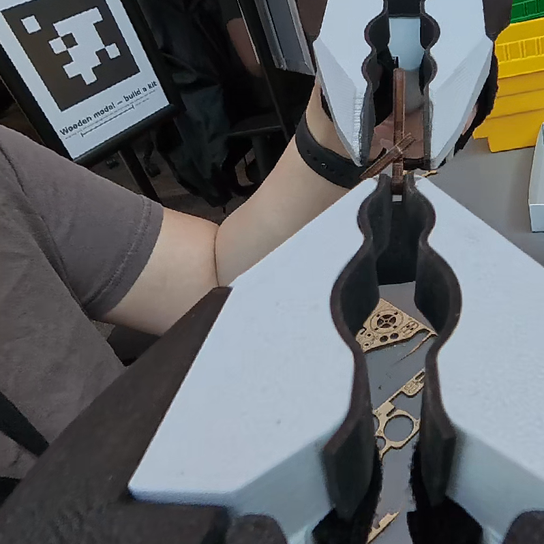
How far into the scene is the surface at (63, 519), counting from the camera (millimetres)?
About 71 mm.
Quick one: depth of the surface at (516, 17) (millimetres)?
About 919 mm.
What's the camera depth reading for the surface at (121, 354) (millimetres)?
About 731 mm.
Along the viewing direction, how far away is the surface at (23, 168) (millimetres)?
About 434 mm.
Check whether the distance from the camera to the surface at (525, 113) exceeds 1000 mm. True or false?
False.
Work out how far the surface at (180, 425) is from the camera's viewpoint. Report lengths in millimetres.
About 79 mm.
